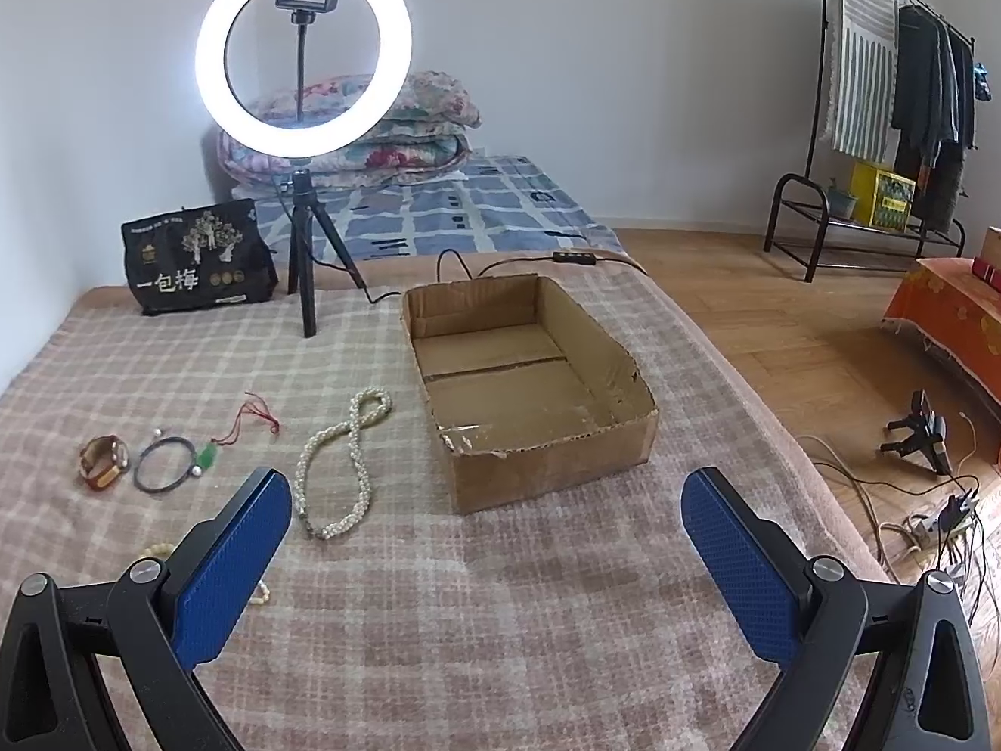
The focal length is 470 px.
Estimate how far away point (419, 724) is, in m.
0.192
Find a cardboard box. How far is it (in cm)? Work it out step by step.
Pixel: (540, 405)
Edge pixels: (429, 404), (626, 351)
Apparent size = √((626 − 429)² + (404 − 351)²) = 204 px
Actual size ≈ 18.7 cm
Depth = focal length × actual size ÷ apparent size = 470 × 18.7 ÷ 204 = 43.1 cm
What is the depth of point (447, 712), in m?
0.199
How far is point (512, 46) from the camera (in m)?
1.505
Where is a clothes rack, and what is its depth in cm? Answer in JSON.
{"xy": [846, 224], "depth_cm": 148.5}
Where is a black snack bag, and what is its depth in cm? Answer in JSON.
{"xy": [191, 258], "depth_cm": 56.7}
